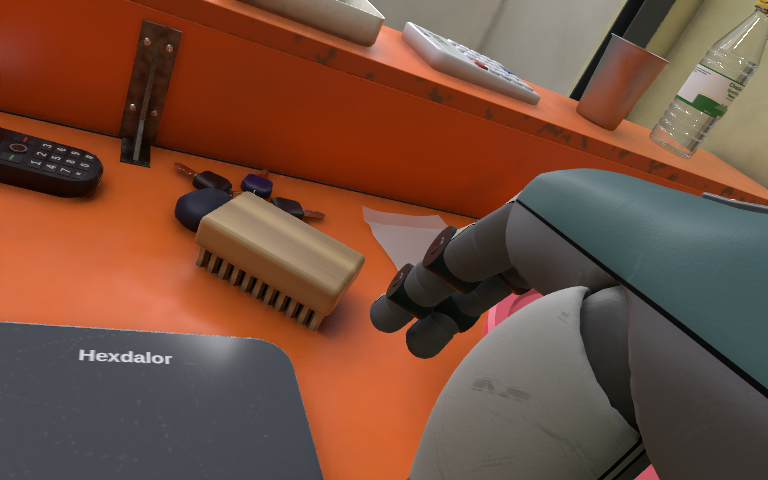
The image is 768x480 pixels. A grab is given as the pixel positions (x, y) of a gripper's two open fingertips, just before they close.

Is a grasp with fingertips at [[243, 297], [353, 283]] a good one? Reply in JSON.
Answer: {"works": true}

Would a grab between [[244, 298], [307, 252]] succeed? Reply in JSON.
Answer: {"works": true}

